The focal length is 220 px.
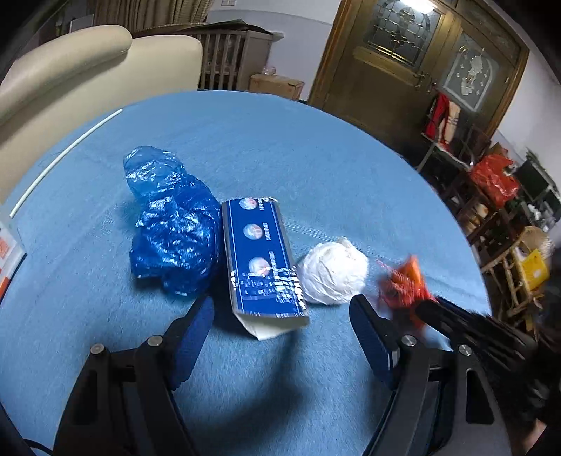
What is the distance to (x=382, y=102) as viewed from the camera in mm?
1806

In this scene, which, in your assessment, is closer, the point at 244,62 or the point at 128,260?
the point at 128,260

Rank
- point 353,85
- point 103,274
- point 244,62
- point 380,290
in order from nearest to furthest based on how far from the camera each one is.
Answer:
point 103,274 < point 380,290 < point 244,62 < point 353,85

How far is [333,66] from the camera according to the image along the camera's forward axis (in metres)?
1.65

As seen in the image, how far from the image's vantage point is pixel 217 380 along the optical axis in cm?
12.1

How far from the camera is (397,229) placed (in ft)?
0.85

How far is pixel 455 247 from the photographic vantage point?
278 millimetres

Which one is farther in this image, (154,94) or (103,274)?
(154,94)

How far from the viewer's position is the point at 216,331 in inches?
5.61

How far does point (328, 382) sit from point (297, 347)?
38 mm

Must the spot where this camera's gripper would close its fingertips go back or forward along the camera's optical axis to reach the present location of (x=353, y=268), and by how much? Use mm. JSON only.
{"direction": "forward", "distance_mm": 25}

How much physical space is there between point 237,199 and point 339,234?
0.13m

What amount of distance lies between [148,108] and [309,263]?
46.5cm

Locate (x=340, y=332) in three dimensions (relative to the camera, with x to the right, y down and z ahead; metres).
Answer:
(0.051, 0.076, 0.162)

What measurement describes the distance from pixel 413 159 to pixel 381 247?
8.327 ft

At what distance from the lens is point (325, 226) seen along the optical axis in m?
0.23

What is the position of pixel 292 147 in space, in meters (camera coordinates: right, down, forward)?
(0.021, -0.148, 0.320)

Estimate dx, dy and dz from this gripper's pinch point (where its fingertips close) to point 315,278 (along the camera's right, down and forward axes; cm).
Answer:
(2.6, -0.8, 2.0)

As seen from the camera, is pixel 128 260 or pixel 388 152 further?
pixel 388 152

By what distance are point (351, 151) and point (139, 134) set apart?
1.260 feet

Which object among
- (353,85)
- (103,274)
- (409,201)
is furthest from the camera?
(353,85)

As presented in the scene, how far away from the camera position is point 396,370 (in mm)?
62

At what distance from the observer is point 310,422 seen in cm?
11.4

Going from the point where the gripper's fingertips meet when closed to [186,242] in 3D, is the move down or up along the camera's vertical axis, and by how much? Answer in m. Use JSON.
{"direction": "up", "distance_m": 0.034}

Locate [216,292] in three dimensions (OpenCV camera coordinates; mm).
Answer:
(-49, 40, 160)

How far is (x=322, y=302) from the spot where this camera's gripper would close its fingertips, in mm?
47

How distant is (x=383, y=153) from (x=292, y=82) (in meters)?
1.79
